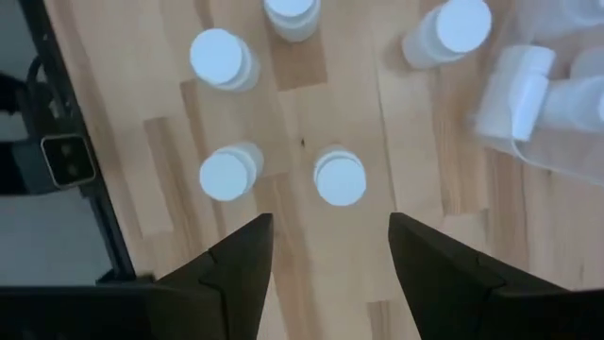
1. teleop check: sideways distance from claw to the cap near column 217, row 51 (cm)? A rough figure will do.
7 centimeters to the left
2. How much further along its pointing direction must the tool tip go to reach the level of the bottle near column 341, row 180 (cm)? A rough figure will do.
Around 11 centimeters
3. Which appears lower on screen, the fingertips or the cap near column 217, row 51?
The fingertips
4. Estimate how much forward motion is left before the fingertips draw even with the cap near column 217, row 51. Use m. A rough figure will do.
Around 0.12 meters
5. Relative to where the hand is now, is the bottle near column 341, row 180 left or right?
Right
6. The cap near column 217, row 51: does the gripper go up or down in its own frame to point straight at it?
Up
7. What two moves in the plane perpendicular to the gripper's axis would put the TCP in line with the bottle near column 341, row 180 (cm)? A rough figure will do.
2 centimeters to the right / 3 centimeters down
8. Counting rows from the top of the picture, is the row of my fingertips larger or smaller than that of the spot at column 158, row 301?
Smaller
